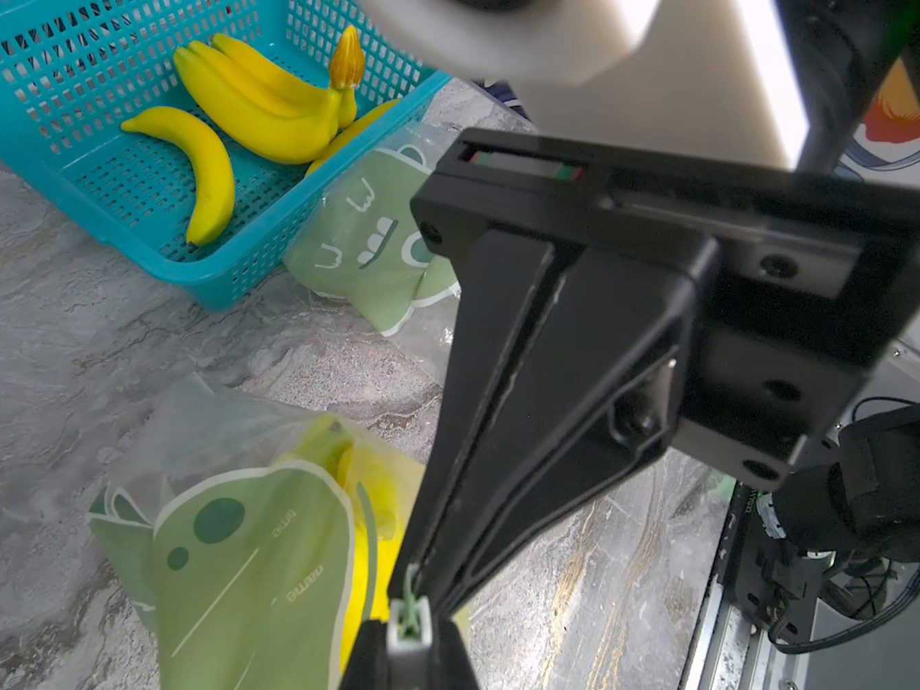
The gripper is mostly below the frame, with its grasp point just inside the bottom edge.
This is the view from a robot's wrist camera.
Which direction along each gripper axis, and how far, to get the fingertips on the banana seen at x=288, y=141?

left: 0.113m, then up: 0.087m, then forward: 0.405m

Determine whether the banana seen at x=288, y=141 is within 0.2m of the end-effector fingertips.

no

